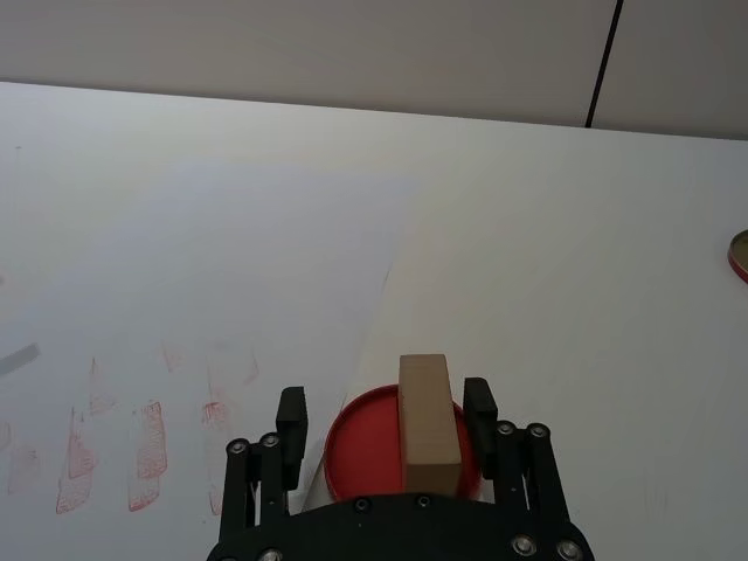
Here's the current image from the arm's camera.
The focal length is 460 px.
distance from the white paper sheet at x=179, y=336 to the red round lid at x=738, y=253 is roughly 328 millimeters
